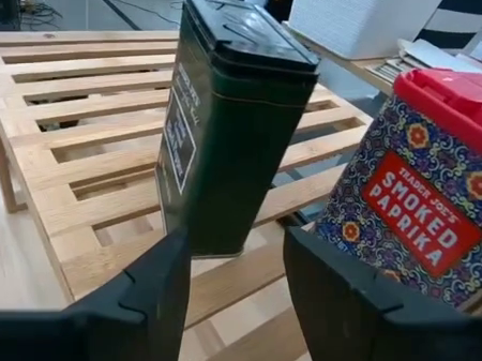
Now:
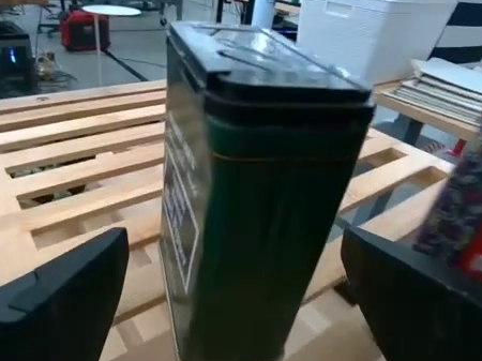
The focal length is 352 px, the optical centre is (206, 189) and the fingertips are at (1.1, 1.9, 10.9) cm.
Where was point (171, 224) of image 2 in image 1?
[171, 148]
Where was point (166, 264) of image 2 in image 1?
[162, 182]
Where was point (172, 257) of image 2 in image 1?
[170, 174]
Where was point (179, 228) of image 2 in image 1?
[178, 150]
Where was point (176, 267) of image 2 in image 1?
[172, 180]
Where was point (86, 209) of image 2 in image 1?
[92, 137]
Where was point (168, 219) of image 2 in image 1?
[168, 145]
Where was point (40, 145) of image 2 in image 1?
[50, 79]
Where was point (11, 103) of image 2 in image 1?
[19, 36]
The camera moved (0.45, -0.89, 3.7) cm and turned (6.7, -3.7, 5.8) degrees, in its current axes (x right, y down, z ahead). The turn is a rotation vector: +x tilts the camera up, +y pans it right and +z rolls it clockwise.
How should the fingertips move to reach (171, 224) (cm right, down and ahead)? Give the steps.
Match in image 1: (171, 148)
Lens distortion: small
Without the rotation = (171, 148) rotated by (-6.7, 3.7, -5.8) degrees = (192, 192)
Disparity in y = 192 - 224 = -32 px
Pixels from centre = 192 - 189 = 3 px
Depth = (focal length × move down - pixels from centre × move ahead) / disparity = (352 × (-0.89) - 3 × 3.7) / (-32) = (-313.28 - 11.1) / (-32) = -324.38 / (-32) = 10.1 cm
Right of the camera = (x - centre x) × depth / focal length = (171 - 206) × 10.1 / 352 = -1.0 cm
Down from the camera = (y - centre y) × depth / focal length = (224 - 189) × 10.1 / 352 = 1.0 cm
Offset = (right, down, depth) - fingertips = (-1.0, 1.0, 10.1) - (1.1, 1.9, 10.9) = (-2.1, -0.9, -0.8) cm
Would the fingertips close on that exact spot? maybe
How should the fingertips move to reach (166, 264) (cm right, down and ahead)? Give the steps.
Match in image 1: (162, 182)
Lens distortion: small
Without the rotation = (162, 182) rotated by (-6.7, 3.7, -5.8) degrees = (186, 226)
Disparity in y = 226 - 264 = -38 px
Pixels from centre = 226 - 189 = 37 px
Depth = (focal length × move down - pixels from centre × move ahead) / disparity = (352 × (-0.89) - 37 × 3.7) / (-38) = (-313.28 - 136.9) / (-38) = -450.18 / (-38) = 11.8 cm
Right of the camera = (x - centre x) × depth / focal length = (166 - 206) × 11.8 / 352 = -1.3 cm
Down from the camera = (y - centre y) × depth / focal length = (264 - 189) × 11.8 / 352 = 2.5 cm
Offset = (right, down, depth) - fingertips = (-1.3, 2.5, 11.8) - (1.1, 1.9, 10.9) = (-2.4, 0.6, 0.9) cm
Would the fingertips close on that exact spot? maybe
